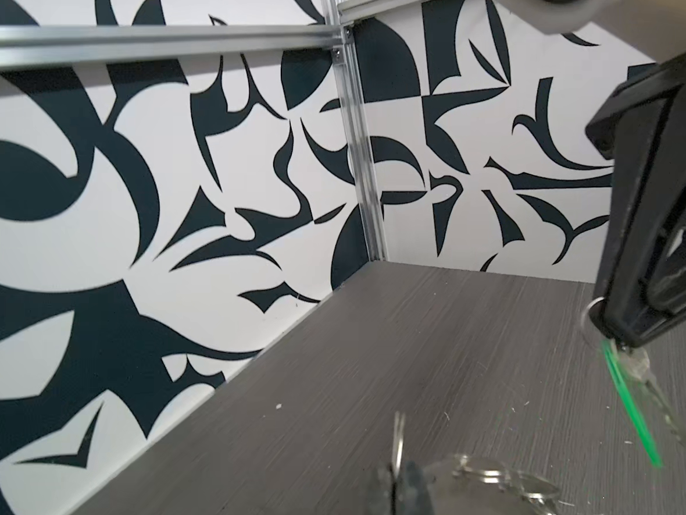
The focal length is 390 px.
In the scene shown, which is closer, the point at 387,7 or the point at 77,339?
the point at 77,339

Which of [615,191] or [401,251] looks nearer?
[615,191]

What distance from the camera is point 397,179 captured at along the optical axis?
807 millimetres

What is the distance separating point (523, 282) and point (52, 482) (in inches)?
26.11

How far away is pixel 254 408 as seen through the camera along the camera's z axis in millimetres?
509

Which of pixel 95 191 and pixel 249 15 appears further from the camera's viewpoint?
pixel 249 15

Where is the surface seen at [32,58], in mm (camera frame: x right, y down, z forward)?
(-280, -170, 400)

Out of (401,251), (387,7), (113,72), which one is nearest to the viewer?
(113,72)

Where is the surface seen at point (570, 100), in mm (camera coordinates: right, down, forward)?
(351, -225, 563)

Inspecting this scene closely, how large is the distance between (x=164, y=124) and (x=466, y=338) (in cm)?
47.9

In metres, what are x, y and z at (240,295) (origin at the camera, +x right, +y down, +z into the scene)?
(-0.154, 0.055, 0.633)

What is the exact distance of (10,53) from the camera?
1.275 feet

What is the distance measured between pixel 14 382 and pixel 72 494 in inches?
5.39

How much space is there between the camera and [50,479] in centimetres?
45.6

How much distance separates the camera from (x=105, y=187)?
48.5cm

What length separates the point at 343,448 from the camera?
418 mm

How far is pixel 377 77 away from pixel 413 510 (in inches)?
30.32

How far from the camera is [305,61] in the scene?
2.333 ft

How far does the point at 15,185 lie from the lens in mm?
426

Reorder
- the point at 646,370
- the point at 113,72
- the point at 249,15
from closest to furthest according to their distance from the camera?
1. the point at 646,370
2. the point at 113,72
3. the point at 249,15

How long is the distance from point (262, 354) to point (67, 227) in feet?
0.94

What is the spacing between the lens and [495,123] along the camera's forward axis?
0.64 metres

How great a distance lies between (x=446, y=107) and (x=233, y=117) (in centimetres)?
36.0
